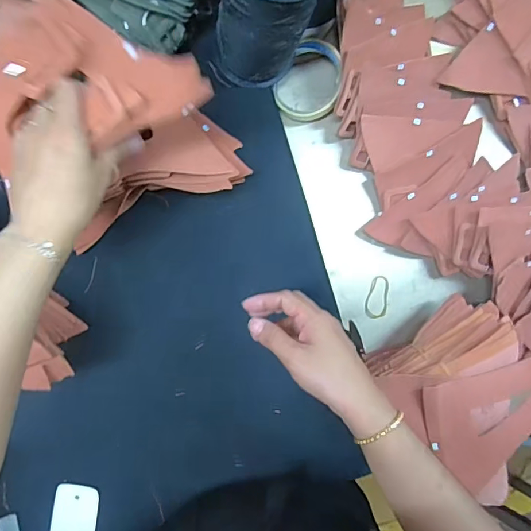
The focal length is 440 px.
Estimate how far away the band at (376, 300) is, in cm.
57.7
